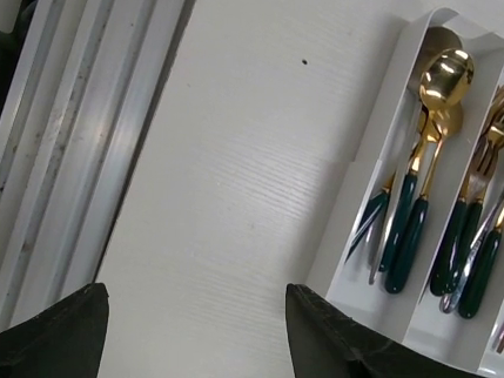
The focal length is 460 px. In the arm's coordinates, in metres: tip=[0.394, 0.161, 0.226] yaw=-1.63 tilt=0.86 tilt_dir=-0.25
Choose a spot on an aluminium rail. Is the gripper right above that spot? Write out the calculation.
Aluminium rail: pixel (80, 132)
Spot straight below the gripper: (145, 251)
Error right in the image ~ -0.048 m
Error up in the image ~ 0.092 m
Image right, in the arm's axes = (cos(yaw), sin(yaw)) = (cos(-1.63), sin(-1.63)) = (-0.059, -0.998)
Image up, in the arm's axes = (-sin(yaw), cos(yaw)) = (0.998, -0.059)
Move = error right * image right + error up * image up = -0.048 * (-0.059, -0.998) + 0.092 * (0.998, -0.059) = (0.095, 0.042) m
Target = tip + move = (0.394, 0.161) + (0.095, 0.042) = (0.489, 0.203) m
Distance to move = sqrt(0.095**2 + 0.042**2) = 0.104 m
Lined up (within 0.02 m)? 0.104 >= 0.02, so no
